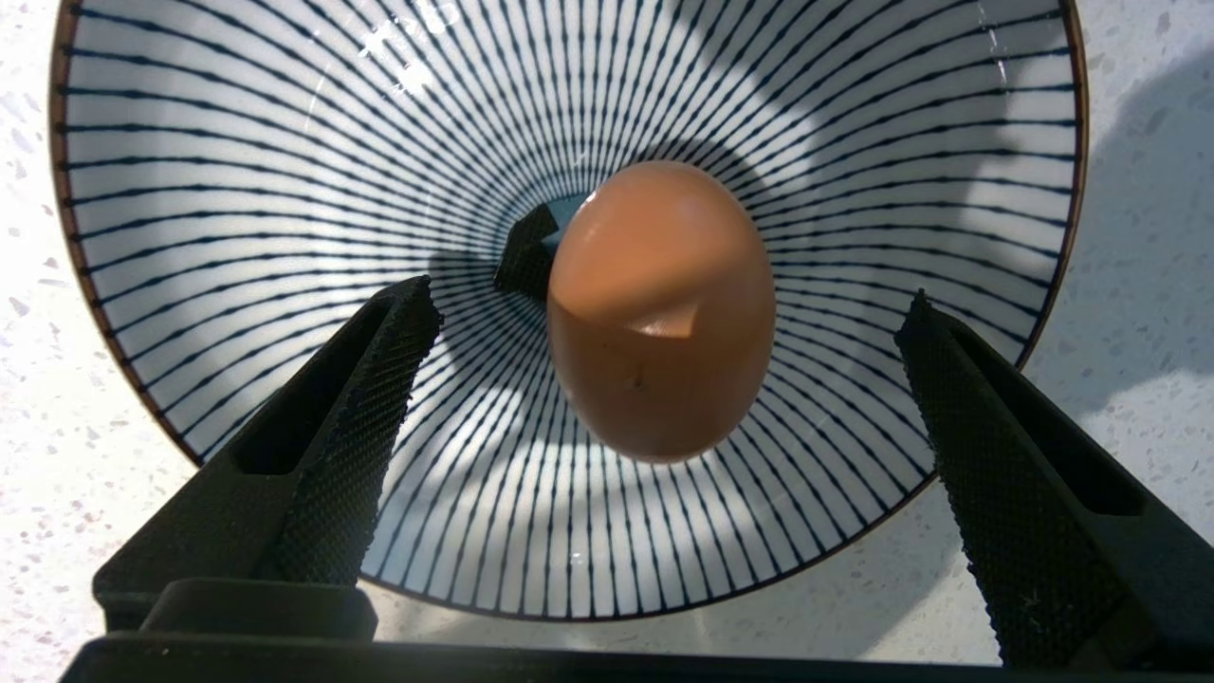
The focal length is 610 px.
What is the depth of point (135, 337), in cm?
11.7
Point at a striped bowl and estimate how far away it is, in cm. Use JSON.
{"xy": [284, 142], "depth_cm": 12.0}
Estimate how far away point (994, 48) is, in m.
0.11
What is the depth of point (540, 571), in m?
0.16
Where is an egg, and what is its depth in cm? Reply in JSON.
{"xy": [660, 312], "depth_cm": 10.9}
